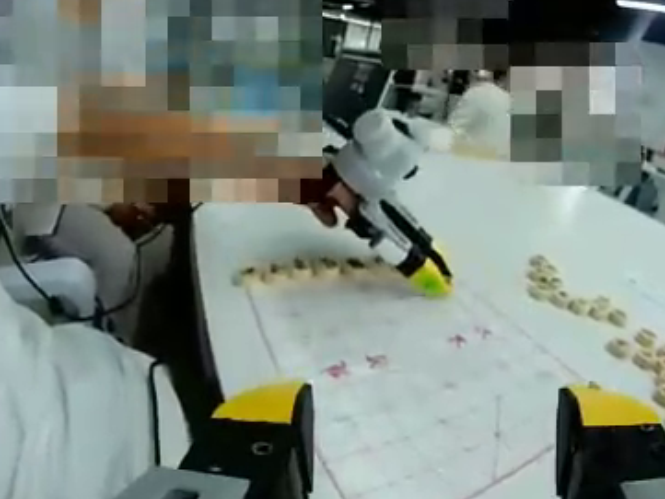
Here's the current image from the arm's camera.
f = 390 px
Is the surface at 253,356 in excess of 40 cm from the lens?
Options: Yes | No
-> No
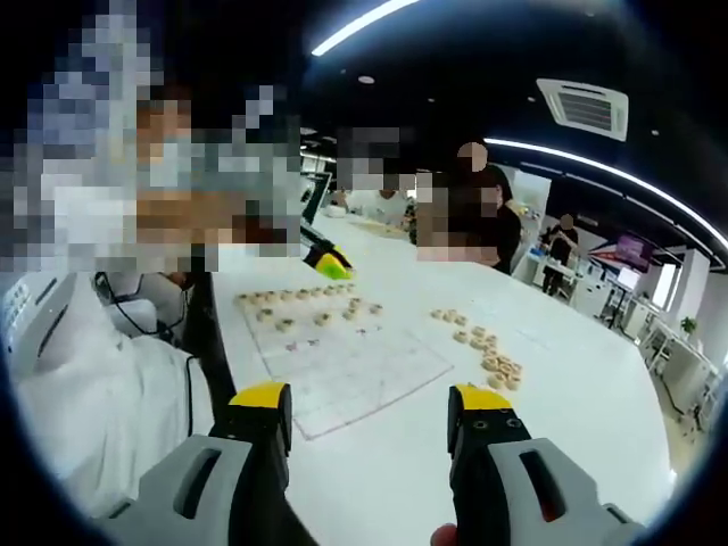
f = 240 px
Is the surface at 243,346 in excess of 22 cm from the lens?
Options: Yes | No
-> Yes
